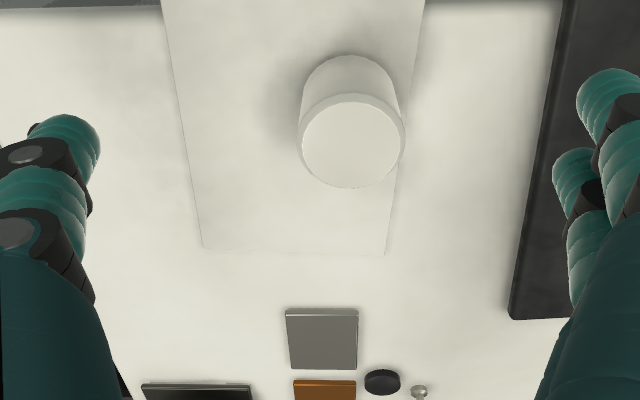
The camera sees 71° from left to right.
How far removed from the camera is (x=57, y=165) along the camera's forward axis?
10.4cm

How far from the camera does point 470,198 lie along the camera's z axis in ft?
1.596

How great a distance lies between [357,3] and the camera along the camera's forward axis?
36.7 centimetres

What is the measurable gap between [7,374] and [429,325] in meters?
0.612

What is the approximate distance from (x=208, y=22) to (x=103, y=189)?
232 millimetres

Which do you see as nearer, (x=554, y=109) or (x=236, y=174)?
(x=554, y=109)

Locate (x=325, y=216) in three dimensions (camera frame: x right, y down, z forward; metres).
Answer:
(0.006, 0.019, 0.503)

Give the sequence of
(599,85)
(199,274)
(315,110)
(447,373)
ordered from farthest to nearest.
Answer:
(447,373)
(199,274)
(315,110)
(599,85)

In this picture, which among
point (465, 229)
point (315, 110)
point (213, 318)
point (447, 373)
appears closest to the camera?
point (315, 110)

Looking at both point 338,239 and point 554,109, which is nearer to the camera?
point 554,109

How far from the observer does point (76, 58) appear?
407 millimetres

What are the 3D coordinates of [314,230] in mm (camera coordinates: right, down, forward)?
(-6, 35, 516)

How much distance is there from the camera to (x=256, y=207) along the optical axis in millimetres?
498

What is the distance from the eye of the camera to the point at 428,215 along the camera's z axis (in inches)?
19.77

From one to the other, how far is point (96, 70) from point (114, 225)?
7.53 inches

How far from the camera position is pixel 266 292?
0.588 m

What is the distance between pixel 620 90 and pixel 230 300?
555 mm

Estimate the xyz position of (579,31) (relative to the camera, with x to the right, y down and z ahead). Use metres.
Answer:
(0.208, -0.135, 0.358)

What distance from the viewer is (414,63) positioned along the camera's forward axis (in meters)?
0.396

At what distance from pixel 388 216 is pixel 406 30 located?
203 mm

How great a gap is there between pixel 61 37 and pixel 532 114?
0.438 meters

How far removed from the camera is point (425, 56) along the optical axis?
39.6 cm

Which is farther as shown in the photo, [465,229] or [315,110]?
[465,229]
